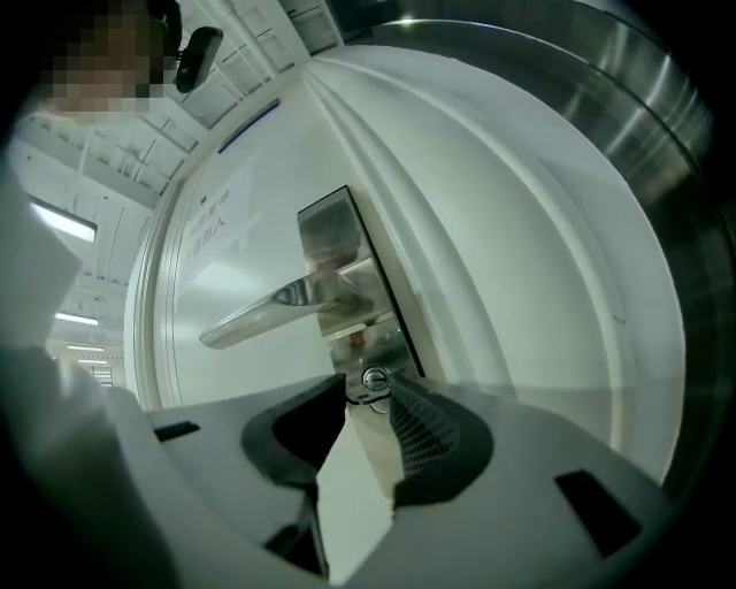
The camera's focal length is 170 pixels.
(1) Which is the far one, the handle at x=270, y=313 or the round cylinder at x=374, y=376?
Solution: round cylinder
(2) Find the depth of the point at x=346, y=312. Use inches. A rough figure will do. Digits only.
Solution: 6
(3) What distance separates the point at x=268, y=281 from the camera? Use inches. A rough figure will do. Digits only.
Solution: 8
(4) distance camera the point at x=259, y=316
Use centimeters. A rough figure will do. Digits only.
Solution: 10
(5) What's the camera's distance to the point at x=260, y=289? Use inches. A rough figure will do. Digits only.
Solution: 8
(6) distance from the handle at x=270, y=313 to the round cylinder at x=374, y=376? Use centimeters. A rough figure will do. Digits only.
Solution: 9
